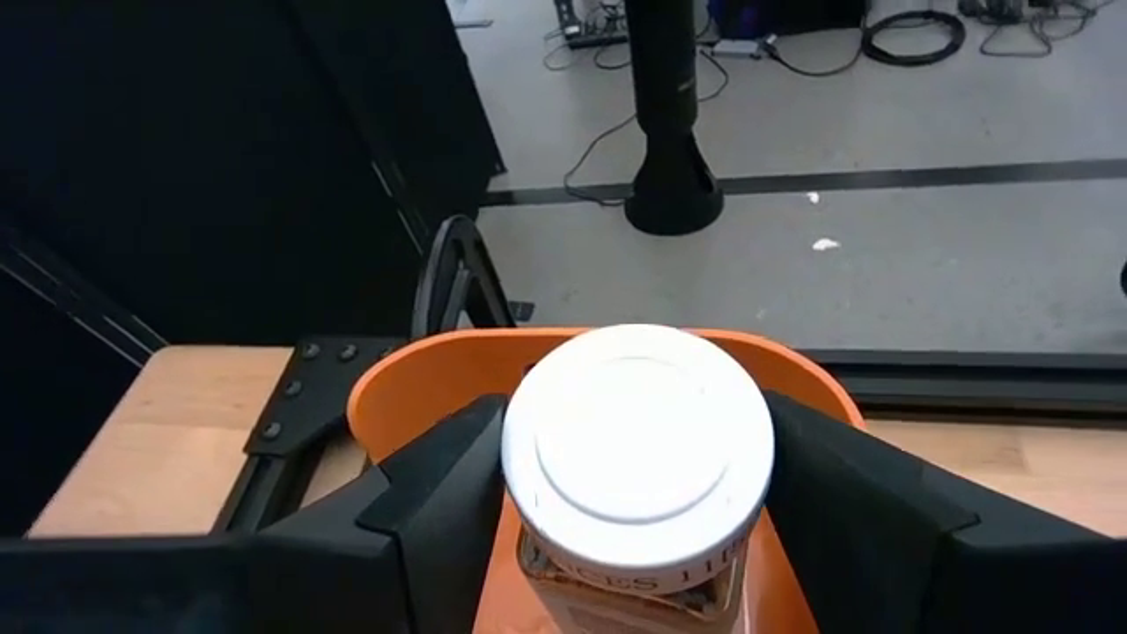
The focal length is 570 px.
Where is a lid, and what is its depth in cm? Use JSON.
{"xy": [640, 434], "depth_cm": 9.1}
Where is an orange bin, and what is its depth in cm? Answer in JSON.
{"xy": [464, 363], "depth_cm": 17.8}
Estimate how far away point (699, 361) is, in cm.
9.9
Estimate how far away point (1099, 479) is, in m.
0.19
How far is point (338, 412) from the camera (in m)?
0.23
